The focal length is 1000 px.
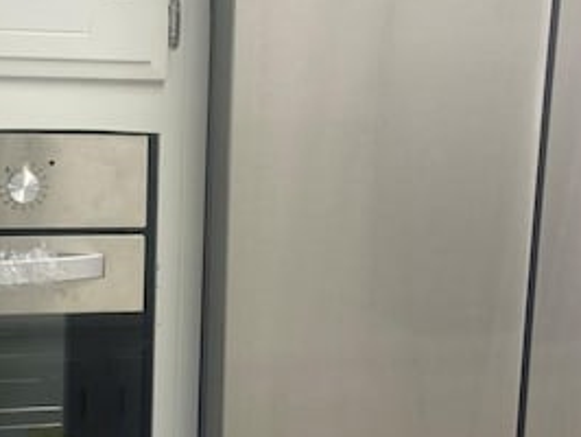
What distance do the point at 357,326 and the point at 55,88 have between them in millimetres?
499

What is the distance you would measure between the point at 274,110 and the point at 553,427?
590mm

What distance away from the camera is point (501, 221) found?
136 cm

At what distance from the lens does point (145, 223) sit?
136 cm

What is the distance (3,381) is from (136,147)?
14.5 inches

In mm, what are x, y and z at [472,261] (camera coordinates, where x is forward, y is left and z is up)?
(1353, -236, -57)

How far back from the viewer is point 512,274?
1.37 meters

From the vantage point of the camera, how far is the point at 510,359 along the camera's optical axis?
1383 millimetres

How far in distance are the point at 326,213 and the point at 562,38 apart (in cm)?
38

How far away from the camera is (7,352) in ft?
4.35

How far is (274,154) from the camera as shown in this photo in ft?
4.13

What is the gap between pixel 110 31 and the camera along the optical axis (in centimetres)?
129

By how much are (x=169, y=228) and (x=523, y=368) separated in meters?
0.52

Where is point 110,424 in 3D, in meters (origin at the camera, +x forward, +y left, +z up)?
(1.38, 0.25, -0.29)

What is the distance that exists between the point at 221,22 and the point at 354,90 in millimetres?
193

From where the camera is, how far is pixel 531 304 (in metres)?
1.39

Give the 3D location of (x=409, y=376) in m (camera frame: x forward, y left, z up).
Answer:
(1.34, -0.15, -0.21)

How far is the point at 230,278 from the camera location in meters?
1.26
